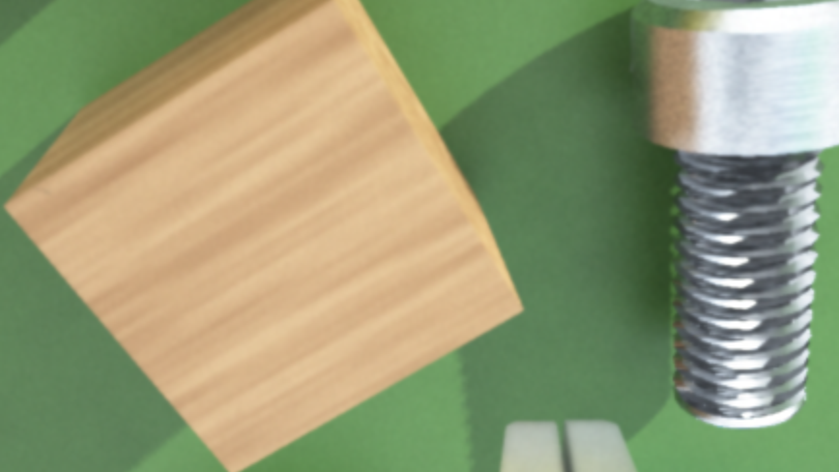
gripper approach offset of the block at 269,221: 2.6 centimeters
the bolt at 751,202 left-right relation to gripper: right
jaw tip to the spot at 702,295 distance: 5.6 centimeters
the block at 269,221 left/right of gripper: left
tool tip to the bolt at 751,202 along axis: 4.7 centimeters
